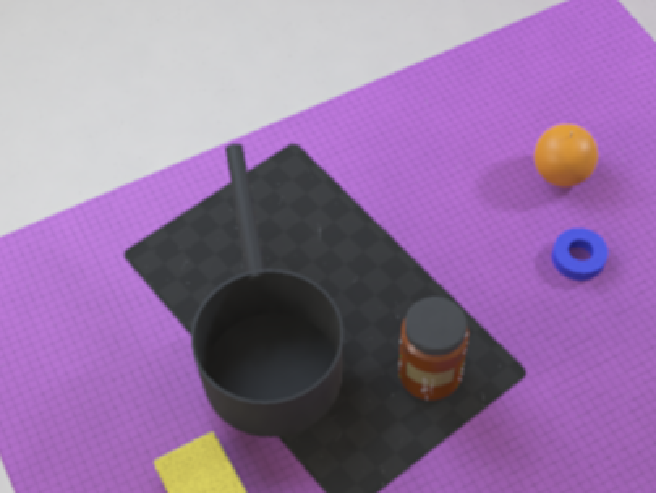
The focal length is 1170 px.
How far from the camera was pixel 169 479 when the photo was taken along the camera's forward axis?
1.27 m

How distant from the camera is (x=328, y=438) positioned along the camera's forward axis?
4.355 feet

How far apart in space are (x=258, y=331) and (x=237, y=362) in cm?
4.8

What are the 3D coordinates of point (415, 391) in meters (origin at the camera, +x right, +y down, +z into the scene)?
(0.101, 0.167, 1.339)

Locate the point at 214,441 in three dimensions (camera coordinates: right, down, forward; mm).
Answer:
(-126, 218, 1297)

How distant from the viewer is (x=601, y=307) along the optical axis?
55.71 inches

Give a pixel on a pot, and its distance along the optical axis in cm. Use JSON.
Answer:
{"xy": [266, 336], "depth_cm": 139.7}

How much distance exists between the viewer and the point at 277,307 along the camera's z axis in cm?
140.3

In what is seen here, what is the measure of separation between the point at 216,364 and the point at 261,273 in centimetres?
12.7

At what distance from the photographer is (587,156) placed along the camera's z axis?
146.1cm

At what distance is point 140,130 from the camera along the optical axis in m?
2.41

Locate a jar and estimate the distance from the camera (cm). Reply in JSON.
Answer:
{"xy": [433, 347], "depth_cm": 125.2}

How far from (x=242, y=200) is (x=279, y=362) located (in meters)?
0.20

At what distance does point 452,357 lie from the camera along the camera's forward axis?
126.7 cm

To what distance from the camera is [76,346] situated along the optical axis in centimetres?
140.0

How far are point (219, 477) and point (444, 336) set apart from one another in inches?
11.46
